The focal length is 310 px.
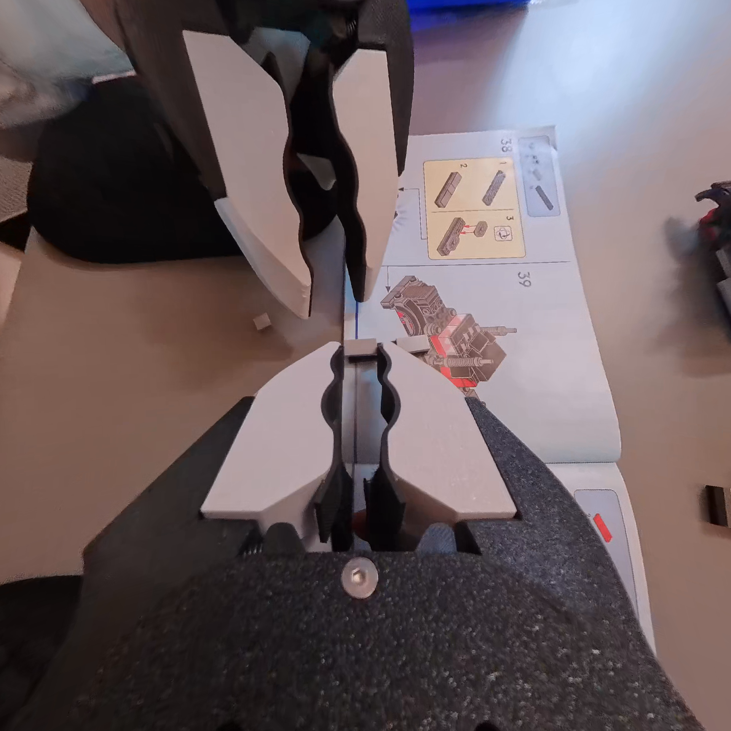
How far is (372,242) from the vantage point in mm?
135

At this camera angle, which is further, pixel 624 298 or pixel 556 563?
pixel 624 298

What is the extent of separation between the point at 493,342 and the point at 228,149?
137mm

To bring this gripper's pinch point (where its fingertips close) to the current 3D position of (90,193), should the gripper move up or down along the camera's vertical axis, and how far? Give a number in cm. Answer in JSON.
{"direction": "up", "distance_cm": 8.6}

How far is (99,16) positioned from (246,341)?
12.8 cm

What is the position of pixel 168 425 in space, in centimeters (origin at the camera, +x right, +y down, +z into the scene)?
(-10.0, 3.0, 15.5)

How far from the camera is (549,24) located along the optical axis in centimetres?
21.2

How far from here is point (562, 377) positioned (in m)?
0.151

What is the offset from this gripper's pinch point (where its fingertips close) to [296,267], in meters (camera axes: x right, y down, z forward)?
(-0.025, -0.030, -0.024)

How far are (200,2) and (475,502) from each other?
0.147m

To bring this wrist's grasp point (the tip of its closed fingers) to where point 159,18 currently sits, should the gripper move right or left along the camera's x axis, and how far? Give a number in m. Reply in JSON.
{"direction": "left", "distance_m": 0.052}

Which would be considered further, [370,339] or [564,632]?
[370,339]

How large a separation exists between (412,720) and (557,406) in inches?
5.61

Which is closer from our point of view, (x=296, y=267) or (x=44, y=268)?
(x=296, y=267)

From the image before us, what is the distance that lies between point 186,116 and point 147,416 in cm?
13.4

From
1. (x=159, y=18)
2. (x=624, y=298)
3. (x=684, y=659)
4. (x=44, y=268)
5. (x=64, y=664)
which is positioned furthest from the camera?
(x=44, y=268)

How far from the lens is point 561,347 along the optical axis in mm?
155

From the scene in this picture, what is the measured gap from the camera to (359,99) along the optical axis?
0.114 m

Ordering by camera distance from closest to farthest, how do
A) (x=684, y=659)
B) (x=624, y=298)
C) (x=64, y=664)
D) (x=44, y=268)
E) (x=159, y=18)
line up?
(x=64, y=664), (x=159, y=18), (x=684, y=659), (x=624, y=298), (x=44, y=268)

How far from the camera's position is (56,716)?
0.040 meters

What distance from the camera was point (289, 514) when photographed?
66 millimetres

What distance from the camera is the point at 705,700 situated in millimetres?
118

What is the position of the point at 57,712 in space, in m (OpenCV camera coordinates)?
(-0.040, 0.045, 0.040)

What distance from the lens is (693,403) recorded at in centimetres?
14.6

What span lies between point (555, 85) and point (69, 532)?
373 mm

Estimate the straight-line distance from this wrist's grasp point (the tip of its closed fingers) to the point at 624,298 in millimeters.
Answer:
141

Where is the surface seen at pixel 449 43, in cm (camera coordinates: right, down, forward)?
(5.8, -22.2, 21.2)
